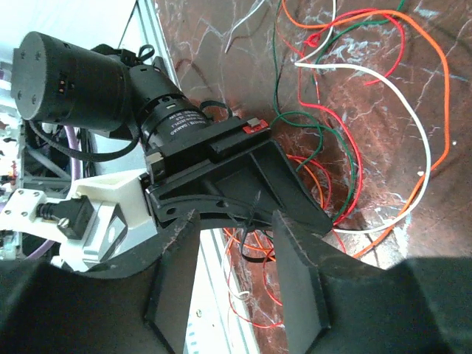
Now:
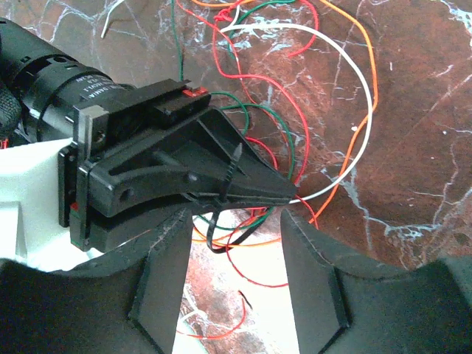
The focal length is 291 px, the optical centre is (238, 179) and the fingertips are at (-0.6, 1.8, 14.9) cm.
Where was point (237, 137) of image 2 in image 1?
[286, 168]
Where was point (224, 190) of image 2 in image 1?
[250, 216]
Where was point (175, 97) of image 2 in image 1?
[234, 134]
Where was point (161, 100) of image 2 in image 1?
[220, 138]
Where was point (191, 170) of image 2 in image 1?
[224, 200]
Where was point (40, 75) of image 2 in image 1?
[154, 110]
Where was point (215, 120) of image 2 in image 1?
[269, 152]
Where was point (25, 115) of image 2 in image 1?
[142, 136]
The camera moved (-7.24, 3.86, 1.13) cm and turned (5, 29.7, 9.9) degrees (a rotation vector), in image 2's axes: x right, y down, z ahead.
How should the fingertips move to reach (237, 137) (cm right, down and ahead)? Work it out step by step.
In image 1: (286, 168)
Lens distortion: small
Corrected for the turn = (286, 168) rotated by (-5, -29.7, -9.9) degrees = (130, 199)
Shift in x = 130 − 237 = -107 px
Pixels from centre = 130 − 238 = -108 px
Depth = (focal length × move right − pixels from centre × move ahead) ÷ shift = (291 × (-7.24) − (-108) × 1.13) ÷ (-107) = (-2106.84 − (-122.04)) ÷ (-107) = -1984.8 ÷ (-107) = 18.5 cm
Right of the camera = (x − centre x) × depth ÷ focal length = (237 − 238) × 18.5 ÷ 291 = -0.1 cm
Down from the camera = (y − centre y) × depth ÷ focal length = (137 − 179) × 18.5 ÷ 291 = -2.7 cm
From the fingertips = (right, down, depth) − fingertips = (-0.1, -2.7, 18.5) − (-0.6, 1.8, 14.9) = (0.5, -4.5, 3.6) cm
Between the fingers? no
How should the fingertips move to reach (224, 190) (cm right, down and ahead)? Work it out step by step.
In image 1: (250, 216)
Lens distortion: small
Corrected for the turn = (250, 216) rotated by (-5, -29.7, -9.9) degrees = (97, 260)
Shift in x = 97 − 224 = -127 px
Pixels from centre = 97 − 238 = -141 px
Depth = (focal length × move right − pixels from centre × move ahead) ÷ shift = (291 × (-7.24) − (-141) × 1.13) ÷ (-127) = (-2106.84 − (-159.33)) ÷ (-127) = -1947.51 ÷ (-127) = 15.3 cm
Right of the camera = (x − centre x) × depth ÷ focal length = (224 − 238) × 15.3 ÷ 291 = -0.7 cm
Down from the camera = (y − centre y) × depth ÷ focal length = (190 − 179) × 15.3 ÷ 291 = 0.6 cm
From the fingertips = (right, down, depth) − fingertips = (-0.7, 0.6, 15.3) − (-0.6, 1.8, 14.9) = (-0.1, -1.2, 0.4) cm
Between the fingers? maybe
